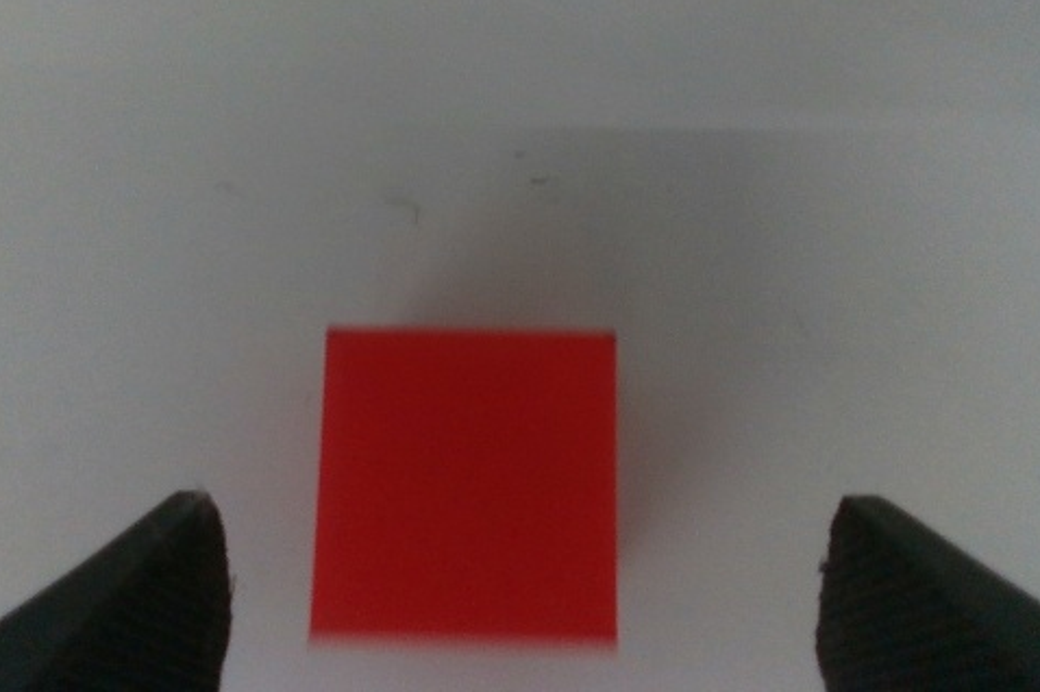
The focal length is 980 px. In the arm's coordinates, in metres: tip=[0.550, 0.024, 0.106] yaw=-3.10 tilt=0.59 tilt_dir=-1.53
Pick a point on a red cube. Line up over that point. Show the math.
Red cube: at (466, 455)
Spot straight below the gripper: (508, 565)
Gap right in the image ≈ -0.007 m
Gap up in the image ≈ 0.017 m
Image right, in the arm's axes = (cos(yaw), sin(yaw)) = (cos(-3.10), sin(-3.10)) = (-0.999, -0.042)
Image up, in the arm's axes = (-sin(yaw), cos(yaw)) = (0.042, -0.999)
Move = gap right × image right + gap up × image up = -0.007 × (-0.999, -0.042) + 0.017 × (0.042, -0.999) = (0.008, -0.017) m
Target = tip + move = (0.550, 0.024) + (0.008, -0.017) = (0.558, 0.007) m
Distance to move = √(0.008² + (-0.017)²) = 0.019 m
Lined up before the move (within 0.02 m)? 0.019 < 0.02, so yes
